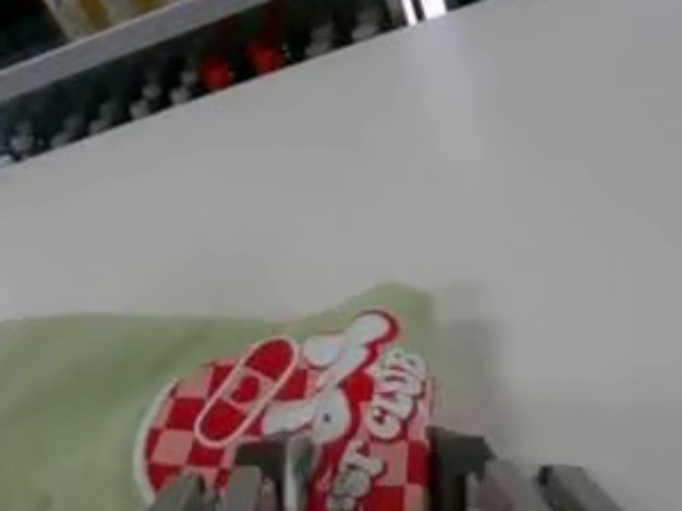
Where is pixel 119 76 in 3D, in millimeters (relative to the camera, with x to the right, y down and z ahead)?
(-382, -307, 1304)

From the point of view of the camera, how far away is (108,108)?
1213 mm

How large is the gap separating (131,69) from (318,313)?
1130 millimetres

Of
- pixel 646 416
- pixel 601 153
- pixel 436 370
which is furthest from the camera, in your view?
pixel 601 153

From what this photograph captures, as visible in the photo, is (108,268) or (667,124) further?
(108,268)

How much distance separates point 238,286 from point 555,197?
0.447ft

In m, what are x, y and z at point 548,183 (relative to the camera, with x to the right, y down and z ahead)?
(0.083, -0.028, 0.300)

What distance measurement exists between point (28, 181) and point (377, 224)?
287 mm

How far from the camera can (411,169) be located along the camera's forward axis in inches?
13.54

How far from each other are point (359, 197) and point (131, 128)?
22.8 centimetres

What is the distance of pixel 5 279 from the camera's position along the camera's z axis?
0.404 metres

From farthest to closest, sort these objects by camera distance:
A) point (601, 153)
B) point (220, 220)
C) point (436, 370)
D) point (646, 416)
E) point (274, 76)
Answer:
point (274, 76) > point (220, 220) > point (601, 153) > point (436, 370) > point (646, 416)

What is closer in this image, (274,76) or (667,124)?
(667,124)

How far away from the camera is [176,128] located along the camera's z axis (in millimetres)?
477

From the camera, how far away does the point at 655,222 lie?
26.2cm

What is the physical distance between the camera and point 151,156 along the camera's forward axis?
0.458 meters

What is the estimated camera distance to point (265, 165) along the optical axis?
1.310 feet

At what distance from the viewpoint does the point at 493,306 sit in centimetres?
26.0

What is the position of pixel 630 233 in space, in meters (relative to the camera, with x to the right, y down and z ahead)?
(0.102, -0.007, 0.262)

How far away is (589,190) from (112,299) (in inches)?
8.53

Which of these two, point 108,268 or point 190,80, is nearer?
point 108,268

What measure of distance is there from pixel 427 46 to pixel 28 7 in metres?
0.796

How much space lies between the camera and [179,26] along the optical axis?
100.4 cm
